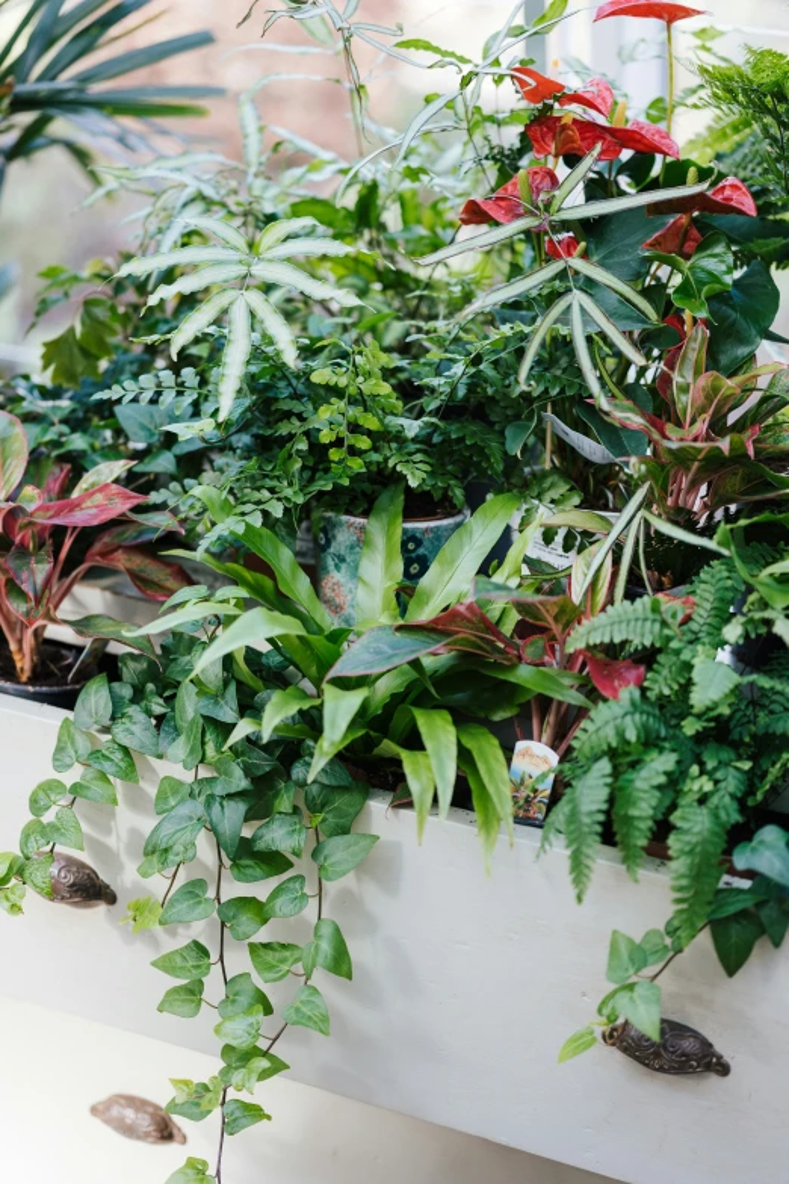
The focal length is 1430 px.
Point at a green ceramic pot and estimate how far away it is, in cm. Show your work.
Location: (349, 555)
Edges: (318, 573), (467, 516)
Span in the image = √((467 - 318)² + (573 - 516)²) = 160 px
Physical span ≈ 13.0 cm
Depth = focal length × physical span / span in the image = 1430 × 13.0 / 160 = 116.2 cm
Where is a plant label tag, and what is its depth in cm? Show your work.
Location: (532, 781)
Edges: (529, 824), (534, 740)
Span in the image = √((534 - 529)² + (824 - 740)²) = 84 px
Physical span ≈ 5.9 cm
Depth = focal length × physical span / span in the image = 1430 × 5.9 / 84 = 100.4 cm
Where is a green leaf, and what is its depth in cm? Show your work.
Location: (381, 561)
Edges: (372, 623), (390, 486)
Span in the image = √((390 - 372)² + (623 - 486)²) = 138 px
Physical span ≈ 10.5 cm
Depth = focal length × physical span / span in the image = 1430 × 10.5 / 138 = 108.8 cm
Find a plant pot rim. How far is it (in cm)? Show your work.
Location: (404, 522)
Edges: (316, 516), (466, 516)
Span in the image = 466 - 316 = 150 px
Physical span ≈ 12.4 cm
Depth = focal length × physical span / span in the image = 1430 × 12.4 / 150 = 118.2 cm
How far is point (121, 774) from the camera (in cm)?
105.6
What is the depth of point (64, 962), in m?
1.187
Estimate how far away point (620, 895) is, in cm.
95.3
